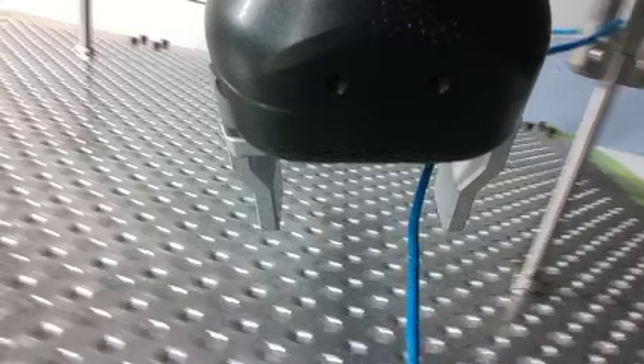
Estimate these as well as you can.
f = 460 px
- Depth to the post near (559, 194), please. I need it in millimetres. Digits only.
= 212
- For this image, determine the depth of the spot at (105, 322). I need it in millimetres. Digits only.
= 156
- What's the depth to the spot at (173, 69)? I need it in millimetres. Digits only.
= 514
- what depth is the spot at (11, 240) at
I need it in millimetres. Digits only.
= 185
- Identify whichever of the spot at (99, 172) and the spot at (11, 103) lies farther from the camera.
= spot at (11, 103)
